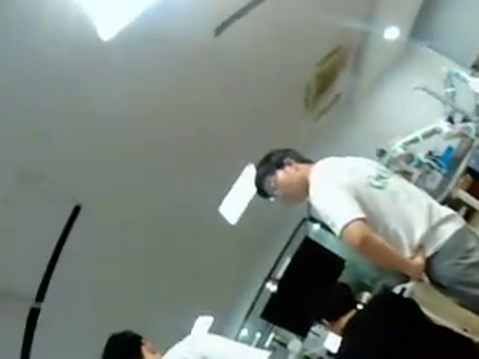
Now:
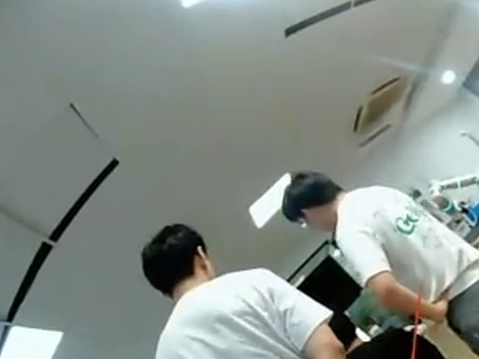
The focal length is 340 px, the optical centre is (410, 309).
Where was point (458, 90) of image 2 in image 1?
[404, 44]
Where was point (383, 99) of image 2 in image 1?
[329, 70]
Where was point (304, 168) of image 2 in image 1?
[269, 149]
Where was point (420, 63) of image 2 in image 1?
[360, 24]
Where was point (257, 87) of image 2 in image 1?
[200, 91]
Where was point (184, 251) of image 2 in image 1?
moved
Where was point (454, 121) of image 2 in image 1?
[405, 75]
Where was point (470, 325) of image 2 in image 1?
[451, 278]
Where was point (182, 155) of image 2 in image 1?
[142, 177]
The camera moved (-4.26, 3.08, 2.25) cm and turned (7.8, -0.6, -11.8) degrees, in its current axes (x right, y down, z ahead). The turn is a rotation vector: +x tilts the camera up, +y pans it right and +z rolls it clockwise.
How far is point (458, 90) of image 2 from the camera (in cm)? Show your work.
Match in image 1: (404, 44)
Lens distortion: too large to triangulate
Depth ≈ 494.7 cm
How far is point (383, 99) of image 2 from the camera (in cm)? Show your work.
Match in image 1: (329, 70)
Lens distortion: too large to triangulate
Depth ≈ 334.6 cm
